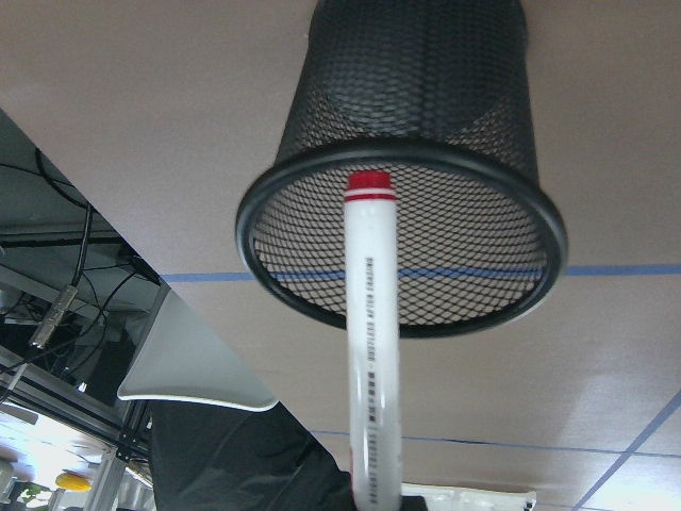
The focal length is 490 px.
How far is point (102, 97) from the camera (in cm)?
23.9
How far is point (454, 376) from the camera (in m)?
0.464
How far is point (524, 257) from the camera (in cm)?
15.4
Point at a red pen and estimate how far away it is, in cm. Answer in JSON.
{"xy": [374, 351], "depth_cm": 12.6}
